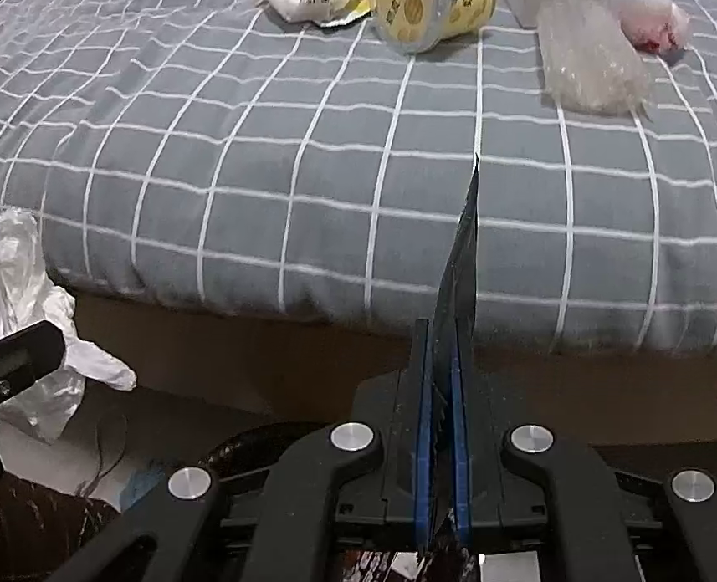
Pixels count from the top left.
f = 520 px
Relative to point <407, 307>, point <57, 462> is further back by 46.3 cm.
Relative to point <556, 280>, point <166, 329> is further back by 13.7 cm.
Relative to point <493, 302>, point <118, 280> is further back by 5.5 cm.
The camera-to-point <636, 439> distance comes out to 40.2 cm.
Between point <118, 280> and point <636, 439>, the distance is 43.2 cm.
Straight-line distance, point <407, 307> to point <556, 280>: 7.7 cm.
